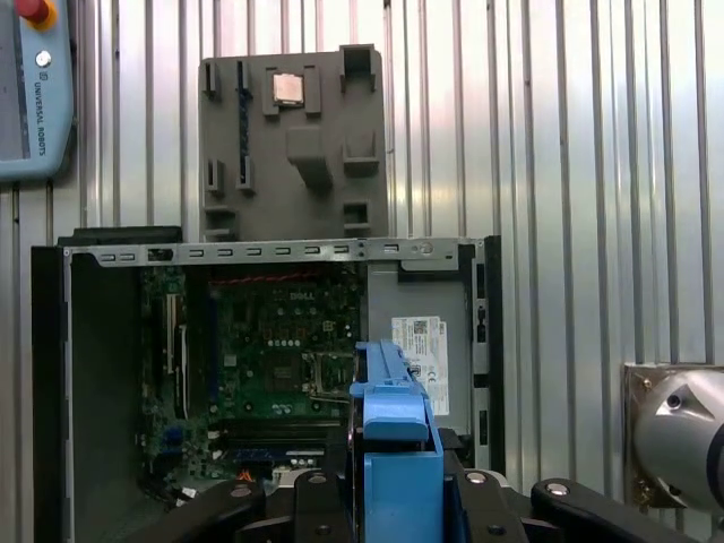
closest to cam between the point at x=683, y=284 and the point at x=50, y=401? The point at x=50, y=401.
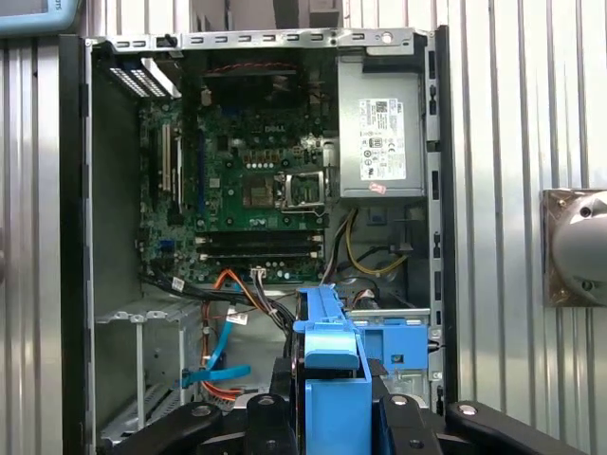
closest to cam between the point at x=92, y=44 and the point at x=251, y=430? The point at x=251, y=430.
